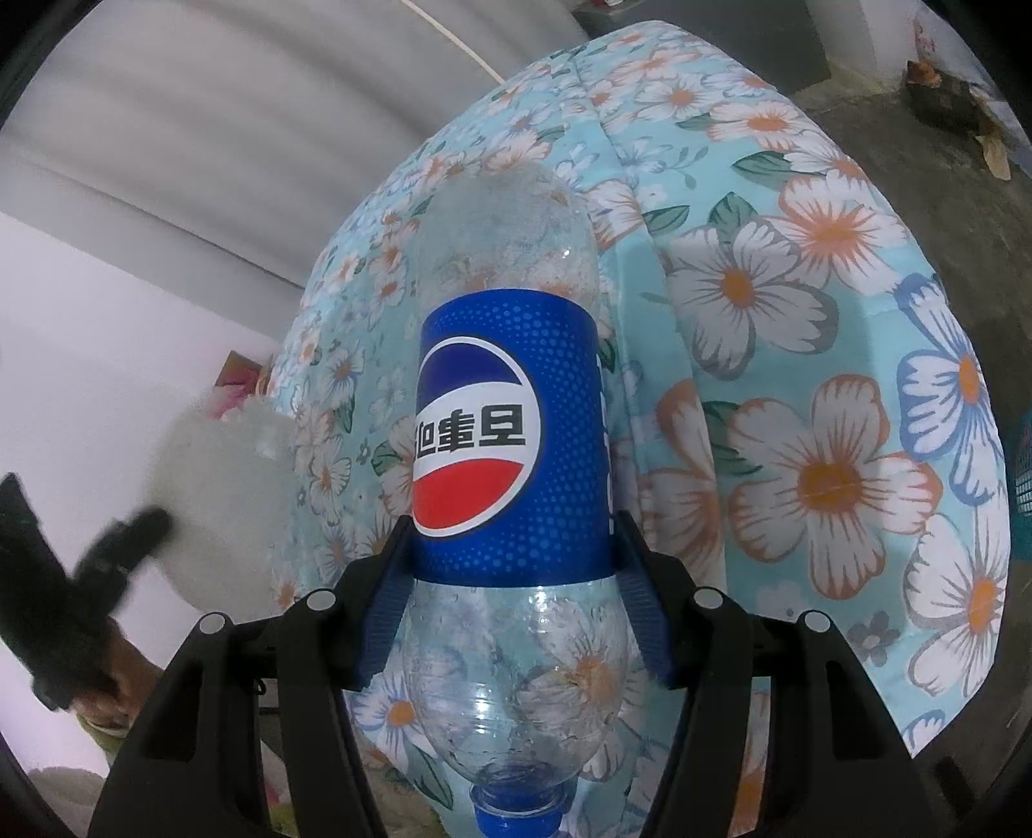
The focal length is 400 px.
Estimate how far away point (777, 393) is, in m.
0.107
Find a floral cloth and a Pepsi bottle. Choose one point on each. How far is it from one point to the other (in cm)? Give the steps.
Floral cloth: at (804, 432), depth ≈ 9.8 cm
Pepsi bottle: at (517, 621), depth ≈ 8.7 cm
Difference in the image plane ≈ 10.0 cm
Depth difference = 9.8 - 8.7 = 1.1 cm
Straight-line distance = sqrt(difference in the image plane^2 + depth difference^2) = sqrt(10.0^2 + 1.1^2) = 10.1 cm
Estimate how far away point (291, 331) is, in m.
0.481
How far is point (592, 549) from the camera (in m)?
0.096
